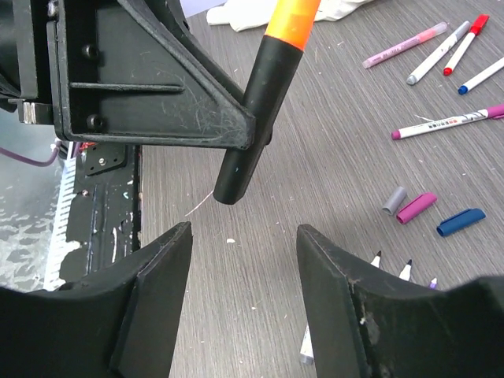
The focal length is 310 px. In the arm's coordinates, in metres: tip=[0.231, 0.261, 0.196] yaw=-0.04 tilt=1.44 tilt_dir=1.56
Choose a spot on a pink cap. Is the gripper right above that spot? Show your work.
Pink cap: pixel (424, 200)
Where the gripper would land: (289, 309)
Error right in the image ≈ 0.143 m
Error up in the image ≈ 0.092 m
Image right, in the arm's axes = (cos(yaw), sin(yaw)) = (cos(-0.04), sin(-0.04)) = (0.999, -0.040)
Image up, in the arm's axes = (-sin(yaw), cos(yaw)) = (0.040, 0.999)
Move = error right × image right + error up × image up = 0.143 × (0.999, -0.040) + 0.092 × (0.040, 0.999) = (0.147, 0.086) m
Target = tip + move = (0.231, 0.261) + (0.147, 0.086) = (0.378, 0.347) m
Distance to move = √(0.147² + 0.086²) = 0.170 m
Lined up (within 0.02 m)? 0.170 ≥ 0.02, so no
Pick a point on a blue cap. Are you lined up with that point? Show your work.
Blue cap: pixel (468, 216)
Where the gripper would land: (289, 309)
Error right in the image ≈ 0.175 m
Error up in the image ≈ 0.069 m
Image right, in the arm's axes = (cos(yaw), sin(yaw)) = (cos(-0.04), sin(-0.04)) = (0.999, -0.040)
Image up, in the arm's axes = (-sin(yaw), cos(yaw)) = (0.040, 0.999)
Move = error right × image right + error up × image up = 0.175 × (0.999, -0.040) + 0.069 × (0.040, 0.999) = (0.178, 0.062) m
Target = tip + move = (0.231, 0.261) + (0.178, 0.062) = (0.409, 0.323) m
Distance to move = √(0.178² + 0.062²) = 0.188 m
Lined up (within 0.02 m)? 0.188 ≥ 0.02, so no
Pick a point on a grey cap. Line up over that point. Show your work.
Grey cap: pixel (394, 201)
Where the gripper would land: (289, 309)
Error right in the image ≈ 0.117 m
Error up in the image ≈ 0.097 m
Image right, in the arm's axes = (cos(yaw), sin(yaw)) = (cos(-0.04), sin(-0.04)) = (0.999, -0.040)
Image up, in the arm's axes = (-sin(yaw), cos(yaw)) = (0.040, 0.999)
Move = error right × image right + error up × image up = 0.117 × (0.999, -0.040) + 0.097 × (0.040, 0.999) = (0.121, 0.092) m
Target = tip + move = (0.231, 0.261) + (0.121, 0.092) = (0.352, 0.353) m
Distance to move = √(0.121² + 0.092²) = 0.152 m
Lined up already (within 0.02 m)? 0.152 ≥ 0.02, so no
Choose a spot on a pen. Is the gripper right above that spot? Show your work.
Pen: pixel (496, 112)
Where the gripper would land: (289, 309)
Error right in the image ≈ 0.243 m
Error up in the image ≈ 0.188 m
Image right, in the arm's axes = (cos(yaw), sin(yaw)) = (cos(-0.04), sin(-0.04)) = (0.999, -0.040)
Image up, in the arm's axes = (-sin(yaw), cos(yaw)) = (0.040, 0.999)
Move = error right × image right + error up × image up = 0.243 × (0.999, -0.040) + 0.188 × (0.040, 0.999) = (0.250, 0.178) m
Target = tip + move = (0.231, 0.261) + (0.250, 0.178) = (0.481, 0.439) m
Distance to move = √(0.250² + 0.178²) = 0.307 m
Lined up (within 0.02 m)? 0.307 ≥ 0.02, so no
